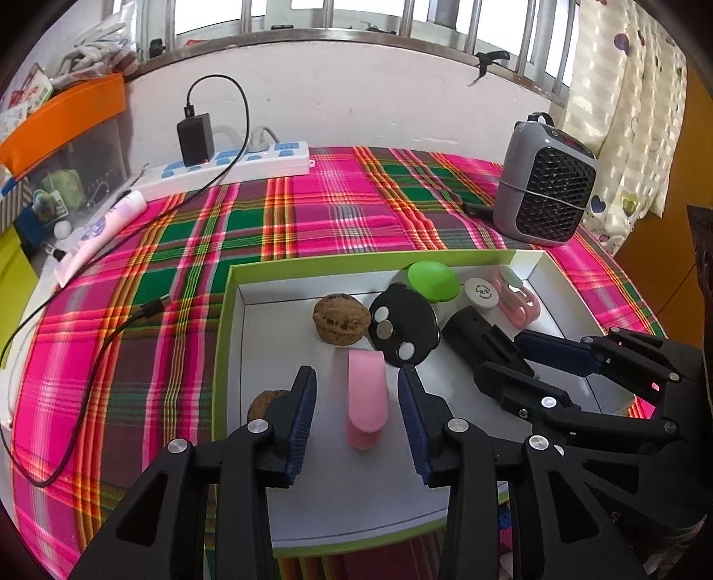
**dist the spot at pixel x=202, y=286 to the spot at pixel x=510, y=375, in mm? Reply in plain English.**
The estimated distance from the spot at pixel x=510, y=375 to the spot at pixel x=202, y=286 is 204 millimetres.

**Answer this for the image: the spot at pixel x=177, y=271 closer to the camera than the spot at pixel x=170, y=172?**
yes

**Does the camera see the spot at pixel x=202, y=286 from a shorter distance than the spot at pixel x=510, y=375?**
no

